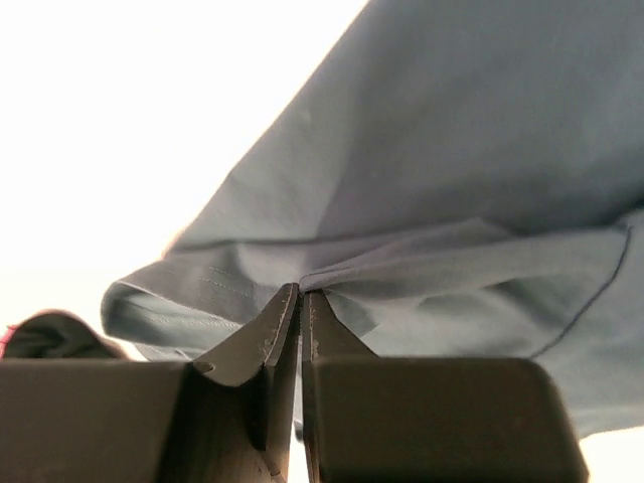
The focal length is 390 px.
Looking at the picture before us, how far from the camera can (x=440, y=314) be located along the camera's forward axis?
157mm

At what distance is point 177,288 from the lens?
0.197 meters

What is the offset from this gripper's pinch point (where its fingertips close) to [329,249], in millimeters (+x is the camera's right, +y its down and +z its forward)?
(10, -16, 15)

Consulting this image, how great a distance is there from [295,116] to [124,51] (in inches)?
3.01

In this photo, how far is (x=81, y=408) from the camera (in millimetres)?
32

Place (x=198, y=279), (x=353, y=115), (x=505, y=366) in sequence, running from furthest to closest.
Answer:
1. (x=198, y=279)
2. (x=353, y=115)
3. (x=505, y=366)

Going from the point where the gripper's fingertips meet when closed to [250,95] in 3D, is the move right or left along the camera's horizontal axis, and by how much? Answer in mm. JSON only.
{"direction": "left", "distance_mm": 20}

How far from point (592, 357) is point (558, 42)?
4.42 inches

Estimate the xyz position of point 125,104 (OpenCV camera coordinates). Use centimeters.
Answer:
(-8.3, -6.2, 16.9)

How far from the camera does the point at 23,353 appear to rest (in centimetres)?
31.2

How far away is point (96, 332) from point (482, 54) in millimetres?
330

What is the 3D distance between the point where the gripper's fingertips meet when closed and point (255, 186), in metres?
0.049

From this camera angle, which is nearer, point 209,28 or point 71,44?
point 209,28

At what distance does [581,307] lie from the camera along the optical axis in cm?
13.5

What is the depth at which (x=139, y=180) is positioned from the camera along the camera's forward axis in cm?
19.4

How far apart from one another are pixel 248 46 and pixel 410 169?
0.232ft

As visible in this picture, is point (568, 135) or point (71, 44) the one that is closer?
point (568, 135)

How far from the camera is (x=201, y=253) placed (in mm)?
196

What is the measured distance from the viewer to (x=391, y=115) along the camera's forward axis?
0.127 metres

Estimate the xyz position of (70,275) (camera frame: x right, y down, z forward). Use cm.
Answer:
(-17.5, 1.9, 27.6)

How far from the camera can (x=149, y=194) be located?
198 mm

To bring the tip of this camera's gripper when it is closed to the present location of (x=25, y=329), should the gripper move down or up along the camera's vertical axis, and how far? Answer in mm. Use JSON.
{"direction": "down", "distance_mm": 50}

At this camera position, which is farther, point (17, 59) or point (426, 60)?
point (17, 59)

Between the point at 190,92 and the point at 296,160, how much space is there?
0.051 m

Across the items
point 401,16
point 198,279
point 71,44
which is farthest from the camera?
point 198,279

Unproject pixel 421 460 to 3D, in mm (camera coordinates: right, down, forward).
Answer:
(8, 16, 29)

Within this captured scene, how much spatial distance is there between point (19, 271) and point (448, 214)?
32.1cm
